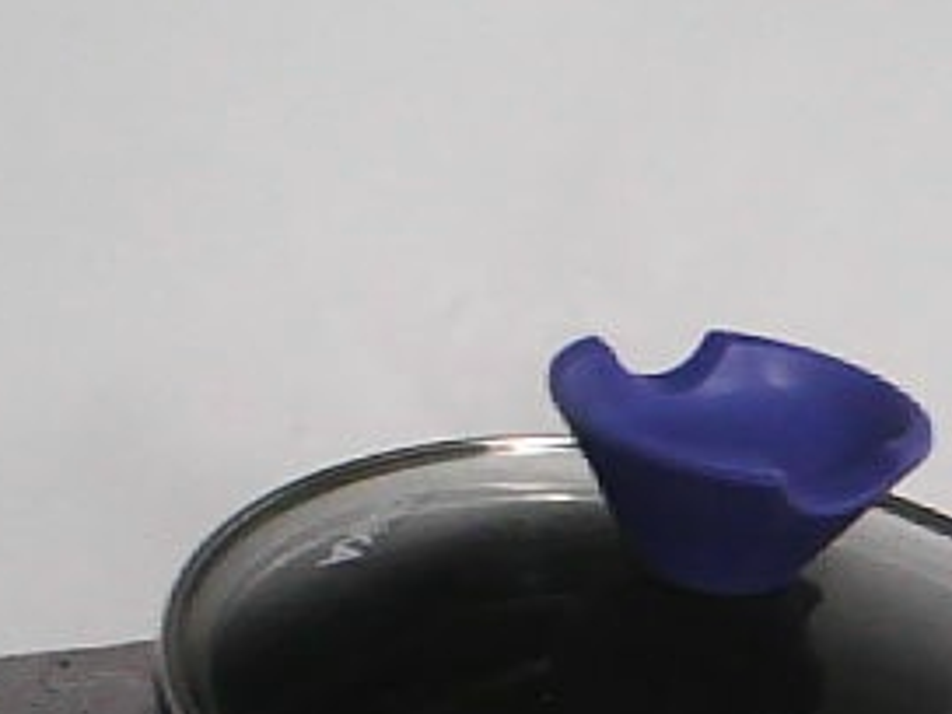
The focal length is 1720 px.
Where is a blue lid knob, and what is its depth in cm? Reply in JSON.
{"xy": [663, 435], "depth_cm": 26.3}
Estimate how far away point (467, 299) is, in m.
0.529
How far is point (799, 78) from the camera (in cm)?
54.6
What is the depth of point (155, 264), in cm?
48.1
